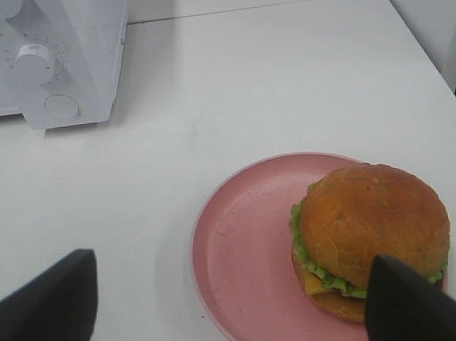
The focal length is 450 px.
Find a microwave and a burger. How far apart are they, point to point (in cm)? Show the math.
Microwave: at (47, 45), depth ≈ 44.9 cm
Burger: at (368, 232), depth ≈ 29.9 cm
Gap across the image ≈ 32.1 cm
Depth gap = 44.9 - 29.9 = 15.0 cm
Total distance = √(gap across the image² + depth gap²) = √(32.1² + 15.0²) = 35.4 cm
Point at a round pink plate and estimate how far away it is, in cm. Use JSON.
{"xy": [248, 264], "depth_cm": 38.7}
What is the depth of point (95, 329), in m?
0.370
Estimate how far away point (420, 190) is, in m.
0.316
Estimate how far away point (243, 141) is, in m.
0.498
